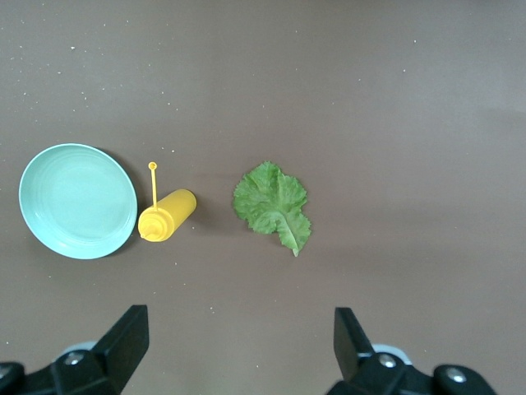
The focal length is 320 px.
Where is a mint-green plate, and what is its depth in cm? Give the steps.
Position in the image: (77, 197)
Edge pixels: (34, 158), (121, 244)
Size in pixels = √((121 - 34)² + (244 - 158)²) = 122 px
True size ≈ 19.8 cm
Distance from the camera = focal length × true size / size in pixels = 320 × 19.8 / 122 = 51.9 cm
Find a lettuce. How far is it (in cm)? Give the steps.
Position in the image: (269, 197)
Edge pixels: (240, 181), (309, 228)
Size in pixels = √((309 - 240)² + (228 - 181)²) = 83 px
True size ≈ 14.5 cm
Distance from the camera = focal length × true size / size in pixels = 320 × 14.5 / 83 = 55.9 cm
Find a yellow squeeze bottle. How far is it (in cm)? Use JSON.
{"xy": [163, 217], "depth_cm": 41.1}
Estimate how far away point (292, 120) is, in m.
0.525
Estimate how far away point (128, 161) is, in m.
0.540
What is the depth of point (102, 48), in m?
0.505
